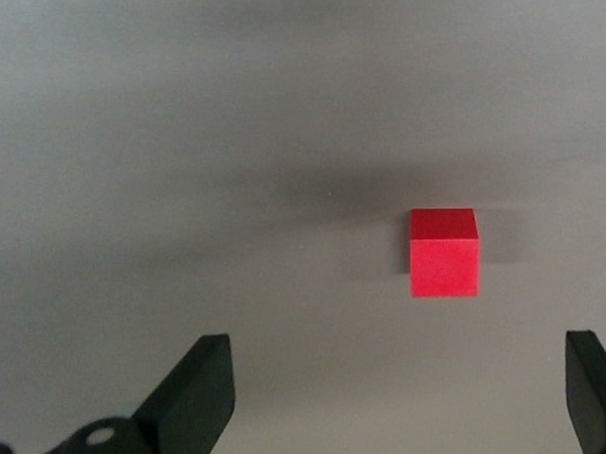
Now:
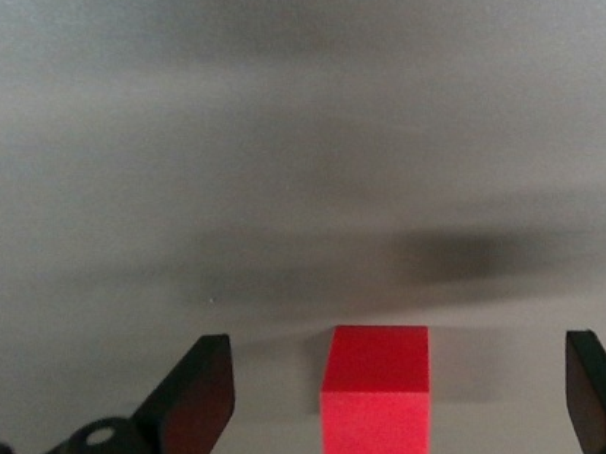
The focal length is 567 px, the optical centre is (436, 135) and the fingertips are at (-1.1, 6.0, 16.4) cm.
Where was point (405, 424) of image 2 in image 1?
[462, 263]
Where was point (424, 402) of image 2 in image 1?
[475, 248]
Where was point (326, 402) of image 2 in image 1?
[414, 246]
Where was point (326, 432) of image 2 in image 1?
[413, 269]
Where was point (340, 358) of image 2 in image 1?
[417, 226]
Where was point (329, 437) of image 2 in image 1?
[415, 273]
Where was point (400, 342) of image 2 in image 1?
[455, 216]
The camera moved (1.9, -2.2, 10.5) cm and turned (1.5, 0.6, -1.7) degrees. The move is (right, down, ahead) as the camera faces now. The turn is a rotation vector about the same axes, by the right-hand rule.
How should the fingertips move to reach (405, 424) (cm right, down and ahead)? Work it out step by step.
Match in image 1: (462, 263)
Lens distortion: small
Without the rotation = (462, 263) rotated by (-1.5, -0.6, 1.7) degrees = (452, 279)
Shift in y = 279 - 424 = -145 px
Pixels from centre = 279 - 135 = 144 px
Depth = (focal length * move down - pixels from centre * move ahead) / shift = (567 * (-2.2) - 144 * 10.5) / (-145) = (-1247.4 - 1512) / (-145) = -2759.4 / (-145) = 19.0 cm
Right of the camera = (x - centre x) * depth / focal length = (405 - 436) * 19.0 / 567 = -1.0 cm
Down from the camera = (y - centre y) * depth / focal length = (424 - 135) * 19.0 / 567 = 9.7 cm
From the fingertips = (right, down, depth) - fingertips = (-1.0, 9.7, 19.0) - (-1.1, 6.0, 16.4) = (0.1, 3.7, 2.6) cm
Between the fingers? no
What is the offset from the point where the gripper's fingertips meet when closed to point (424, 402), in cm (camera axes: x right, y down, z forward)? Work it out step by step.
Match in image 1: (475, 248)
Lens distortion: small
Without the rotation = (475, 248) rotated by (-1.5, -0.6, 1.7) degrees = (466, 264)
Shift in y = 264 - 402 = -138 px
Pixels from centre = 264 - 135 = 129 px
Depth = (focal length * move down - pixels from centre * move ahead) / shift = (567 * (-2.2) - 129 * 10.5) / (-138) = (-1247.4 - 1354.5) / (-138) = -2601.9 / (-138) = 18.9 cm
Right of the camera = (x - centre x) * depth / focal length = (424 - 436) * 18.9 / 567 = -0.4 cm
Down from the camera = (y - centre y) * depth / focal length = (402 - 135) * 18.9 / 567 = 8.9 cm
From the fingertips = (right, down, depth) - fingertips = (-0.4, 8.9, 18.9) - (-1.1, 6.0, 16.4) = (0.7, 2.9, 2.5) cm
Between the fingers? no
